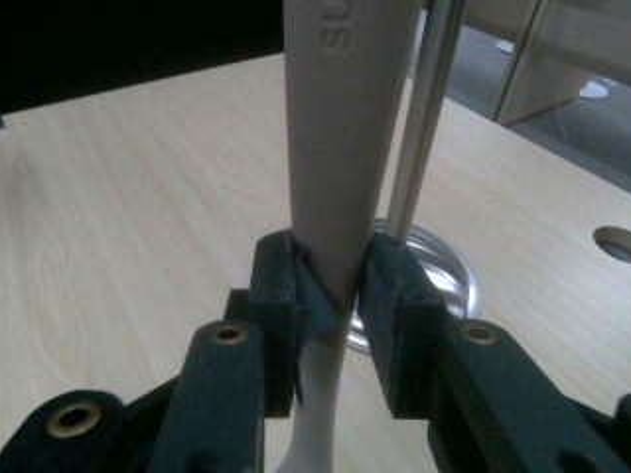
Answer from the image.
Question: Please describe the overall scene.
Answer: A dark robotic gripper holds a pale, upright object with raised lettering near its top. Behind it, a shiny round metal object and a slender metal rod are visible at a light wood-grain table. A grey floor and part of another piece of furniture appear in the background.

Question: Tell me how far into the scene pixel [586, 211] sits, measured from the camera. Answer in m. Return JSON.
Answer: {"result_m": 0.430}

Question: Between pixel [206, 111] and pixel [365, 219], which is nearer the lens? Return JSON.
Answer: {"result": "pixel [365, 219]"}

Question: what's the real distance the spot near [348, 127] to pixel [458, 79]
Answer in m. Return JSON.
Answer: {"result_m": 2.454}

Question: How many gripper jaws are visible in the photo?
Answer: There are two gripper jaws visible.

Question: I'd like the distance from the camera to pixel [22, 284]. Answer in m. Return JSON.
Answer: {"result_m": 0.330}

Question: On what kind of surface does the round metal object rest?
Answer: A light wood-grain tabletop.

